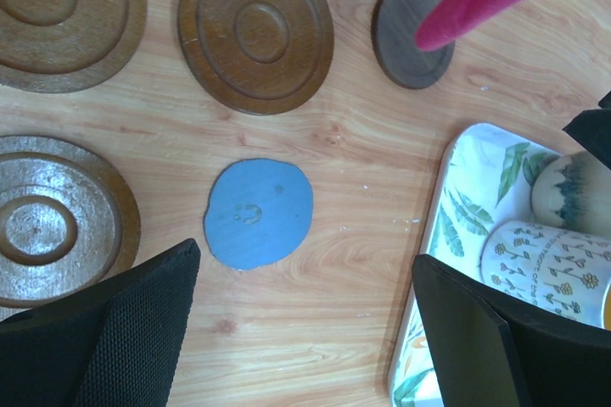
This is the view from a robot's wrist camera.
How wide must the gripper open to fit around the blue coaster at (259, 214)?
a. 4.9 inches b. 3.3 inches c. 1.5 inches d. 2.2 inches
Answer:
b. 3.3 inches
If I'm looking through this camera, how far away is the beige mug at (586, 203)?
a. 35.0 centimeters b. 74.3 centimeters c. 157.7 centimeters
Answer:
a. 35.0 centimeters
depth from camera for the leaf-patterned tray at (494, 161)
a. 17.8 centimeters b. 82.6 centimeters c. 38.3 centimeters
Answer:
c. 38.3 centimeters
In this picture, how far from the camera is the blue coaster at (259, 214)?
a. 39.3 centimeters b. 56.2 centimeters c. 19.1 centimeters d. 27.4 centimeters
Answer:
d. 27.4 centimeters
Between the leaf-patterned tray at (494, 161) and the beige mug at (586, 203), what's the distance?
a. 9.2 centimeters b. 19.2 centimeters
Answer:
a. 9.2 centimeters
